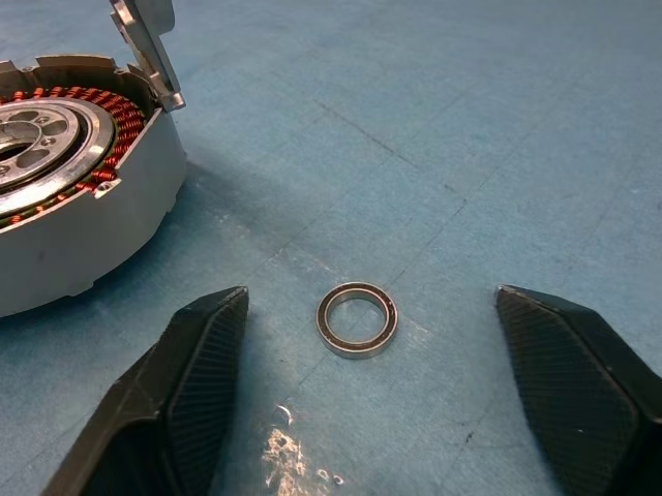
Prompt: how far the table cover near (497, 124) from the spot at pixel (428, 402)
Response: 11.8 centimeters

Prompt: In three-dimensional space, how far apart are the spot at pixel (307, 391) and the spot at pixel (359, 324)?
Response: 2.1 centimeters

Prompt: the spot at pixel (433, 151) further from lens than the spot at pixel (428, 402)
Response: yep

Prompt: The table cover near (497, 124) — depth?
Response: 16.2 centimeters

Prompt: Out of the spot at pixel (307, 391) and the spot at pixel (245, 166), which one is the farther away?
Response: the spot at pixel (245, 166)

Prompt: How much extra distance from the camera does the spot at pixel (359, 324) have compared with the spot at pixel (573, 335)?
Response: 3.4 centimeters

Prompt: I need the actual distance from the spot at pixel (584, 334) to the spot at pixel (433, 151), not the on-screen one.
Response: 9.6 centimeters

